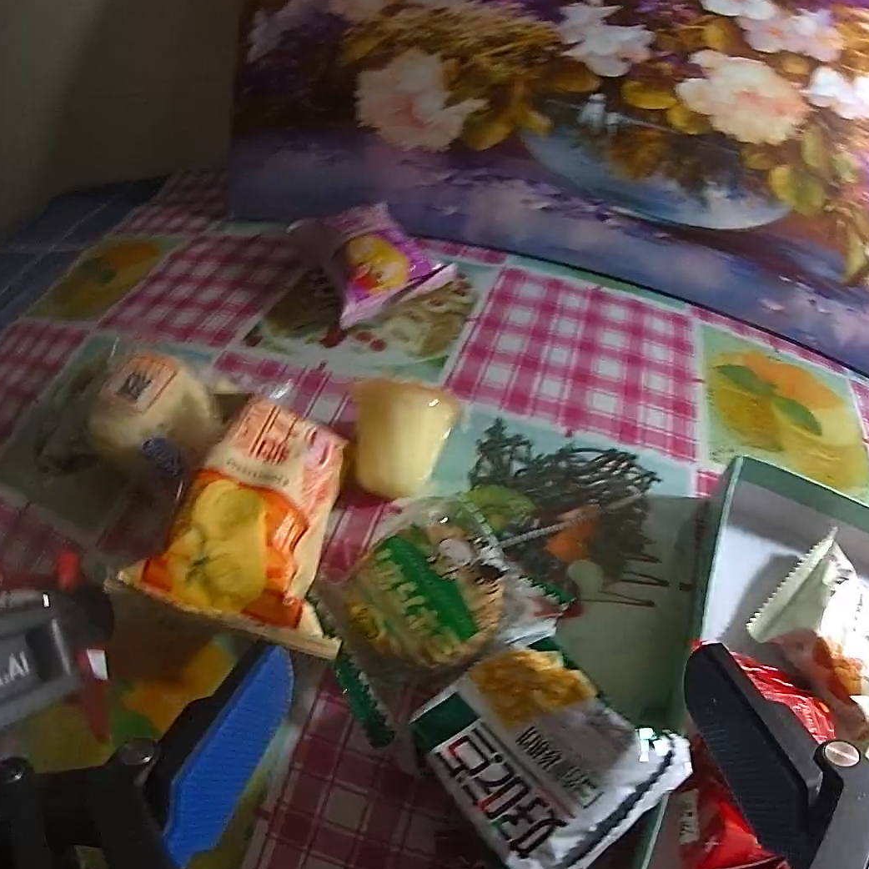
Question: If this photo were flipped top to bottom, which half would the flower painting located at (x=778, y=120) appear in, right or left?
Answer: Right

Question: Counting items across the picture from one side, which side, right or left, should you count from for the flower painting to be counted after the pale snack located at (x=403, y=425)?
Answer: Left

